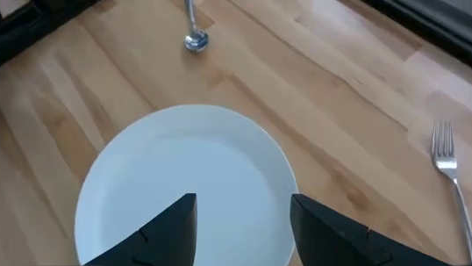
end effector tip to the silver fork at (445, 159) distance:
0.34 m
the white plate at (195, 149) lateral offset from jaws:
left by 0.05 m
the white plate at (195, 149) depth:
0.38 m
